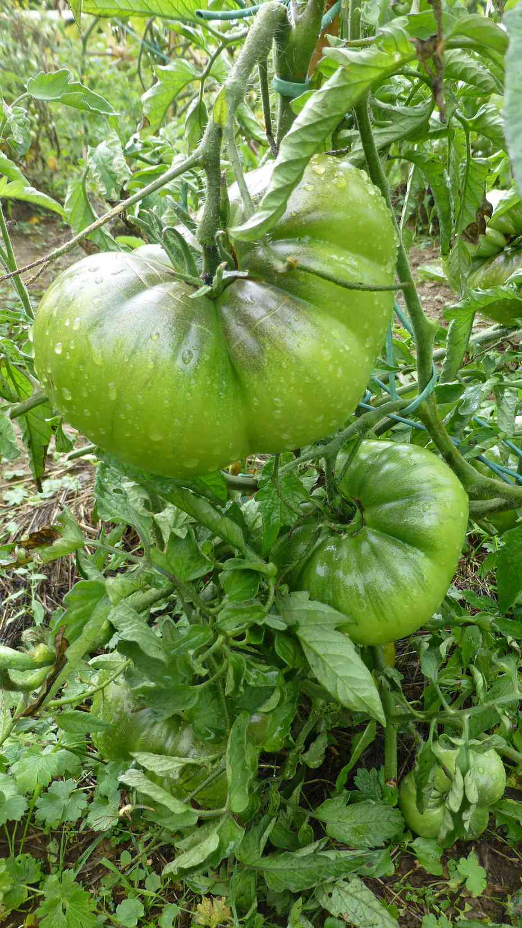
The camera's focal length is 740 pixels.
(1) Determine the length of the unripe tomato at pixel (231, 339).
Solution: approximately 13.7 cm
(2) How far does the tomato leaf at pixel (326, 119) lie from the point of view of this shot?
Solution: approximately 23.2 cm
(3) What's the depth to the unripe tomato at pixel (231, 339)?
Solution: approximately 28.1 cm
